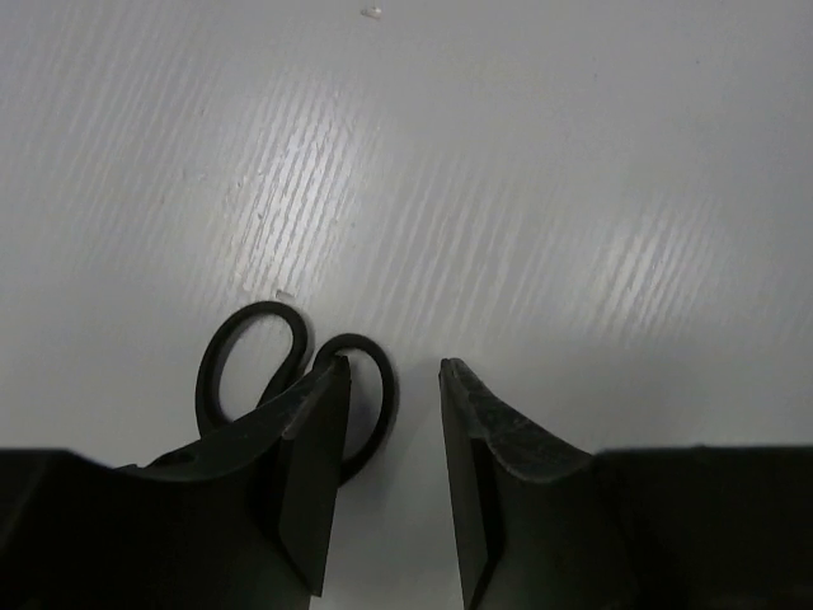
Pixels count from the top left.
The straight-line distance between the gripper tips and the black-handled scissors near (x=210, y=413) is 54 mm.
